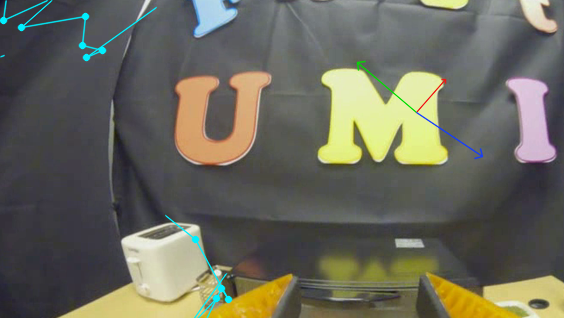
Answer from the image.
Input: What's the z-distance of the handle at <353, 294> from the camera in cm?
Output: 27 cm
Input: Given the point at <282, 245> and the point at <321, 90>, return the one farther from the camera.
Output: the point at <321, 90>
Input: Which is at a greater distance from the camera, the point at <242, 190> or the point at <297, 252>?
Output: the point at <242, 190>
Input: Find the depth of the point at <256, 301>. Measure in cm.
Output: 12 cm
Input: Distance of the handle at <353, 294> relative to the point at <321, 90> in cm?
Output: 64 cm
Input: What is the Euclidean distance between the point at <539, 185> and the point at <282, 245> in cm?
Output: 73 cm
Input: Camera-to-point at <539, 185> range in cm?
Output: 53 cm
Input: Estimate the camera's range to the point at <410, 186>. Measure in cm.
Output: 66 cm
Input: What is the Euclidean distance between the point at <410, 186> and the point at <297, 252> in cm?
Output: 40 cm
